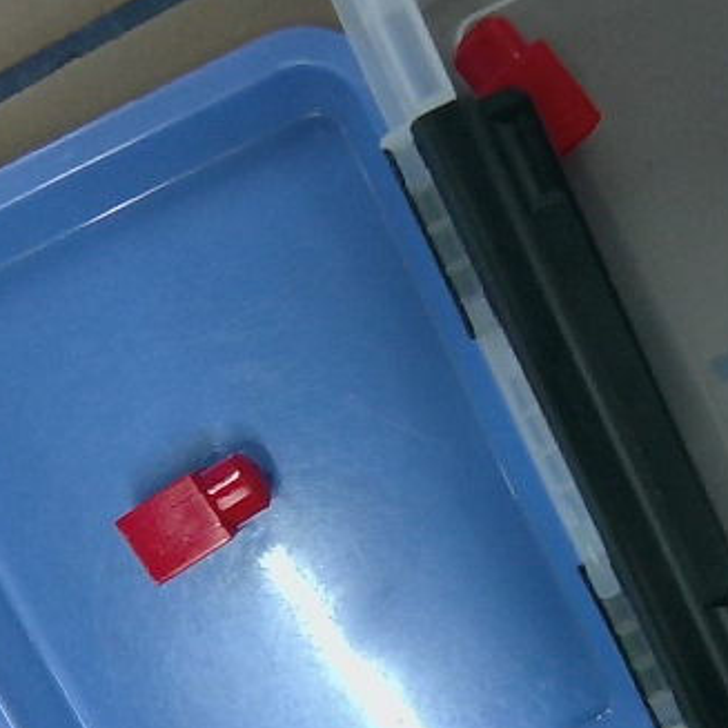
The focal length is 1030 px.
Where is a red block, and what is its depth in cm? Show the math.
Location: (199, 513)
Edge pixels: (136, 555), (260, 472)
Span in the image = √((260 − 136)² + (555 − 472)²) = 149 px
Real span ≈ 5.9 cm
Depth = focal length × real span ÷ span in the image = 1030 × 5.9 ÷ 149 = 40.8 cm
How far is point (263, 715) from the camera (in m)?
0.45
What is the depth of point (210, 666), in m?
0.45
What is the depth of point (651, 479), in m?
0.27
